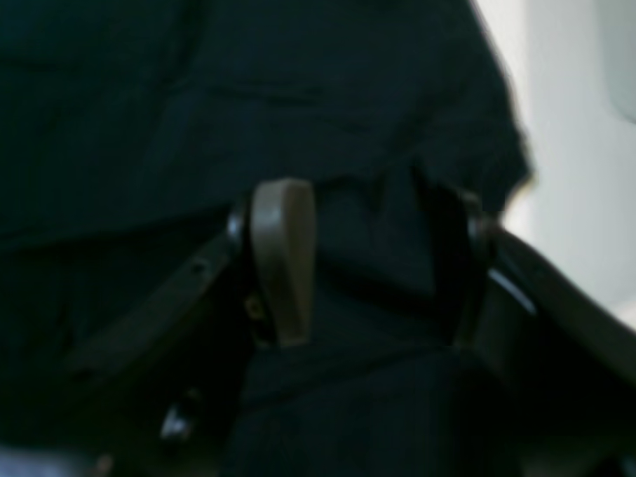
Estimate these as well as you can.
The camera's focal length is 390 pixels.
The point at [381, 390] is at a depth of 7.8 in.
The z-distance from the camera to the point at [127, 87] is 10.1 in.
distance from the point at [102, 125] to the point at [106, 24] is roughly 3.1 in
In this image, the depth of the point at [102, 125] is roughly 9.7 in.
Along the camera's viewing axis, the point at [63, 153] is 9.4 in out.
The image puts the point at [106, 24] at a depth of 10.7 in.
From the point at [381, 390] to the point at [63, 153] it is 8.7 in.
